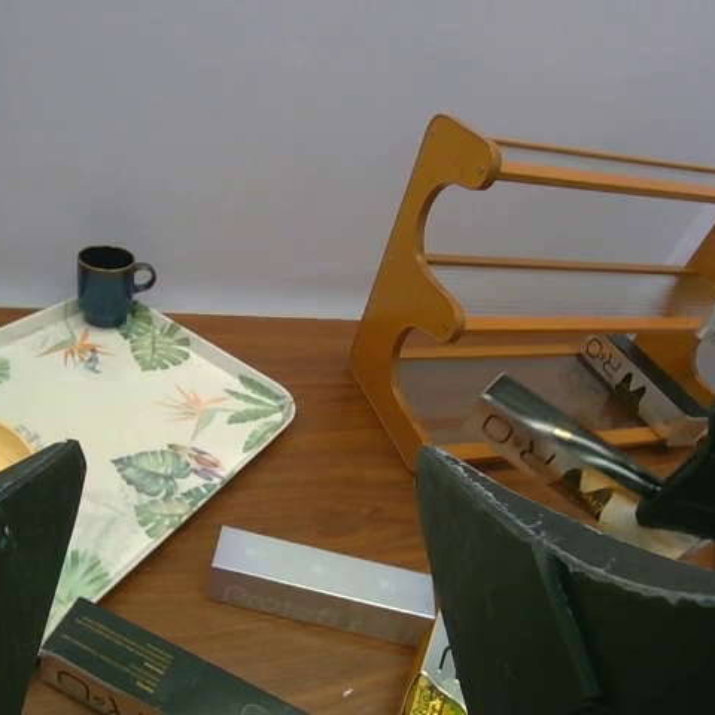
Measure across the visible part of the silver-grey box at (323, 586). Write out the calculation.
Physical size: about 5.4 cm
Opposite edges: (315, 622), (332, 551)
Size in the image = sqrt((332 - 315)^2 + (622 - 551)^2) = 73 px
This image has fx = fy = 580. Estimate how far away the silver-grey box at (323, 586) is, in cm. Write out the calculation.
Distance from the camera = focal length * physical size / size in the image = 580 * 5.4 / 73 = 42.9 cm
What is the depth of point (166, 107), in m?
0.620
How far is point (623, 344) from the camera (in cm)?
75.3
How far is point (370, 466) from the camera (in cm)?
59.1
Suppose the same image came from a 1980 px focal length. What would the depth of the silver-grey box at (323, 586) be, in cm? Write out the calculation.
Distance from the camera = focal length * physical size / size in the image = 1980 * 5.4 / 73 = 146.5 cm
